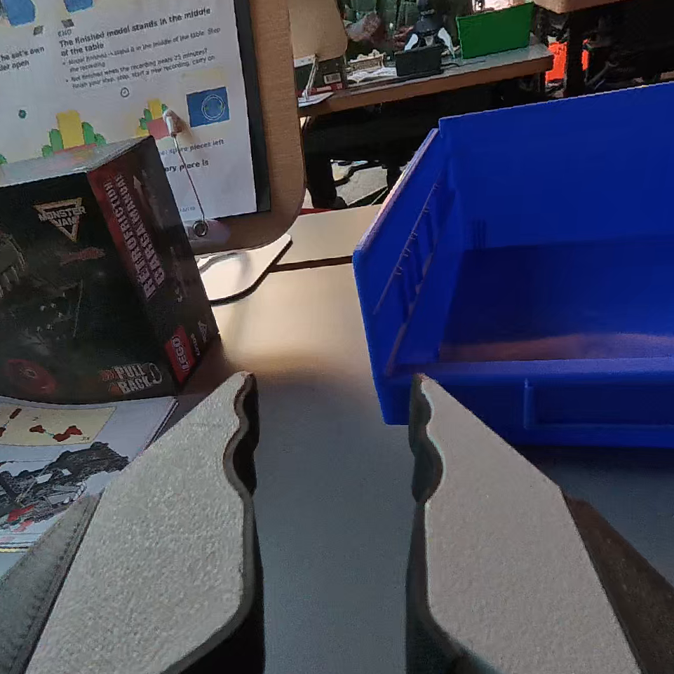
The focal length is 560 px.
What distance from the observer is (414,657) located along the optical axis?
0.230 ft

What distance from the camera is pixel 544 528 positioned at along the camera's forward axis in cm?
8.4

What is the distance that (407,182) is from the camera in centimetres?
33.4

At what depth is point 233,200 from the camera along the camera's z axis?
1.451ft

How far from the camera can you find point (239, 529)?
3.25 inches
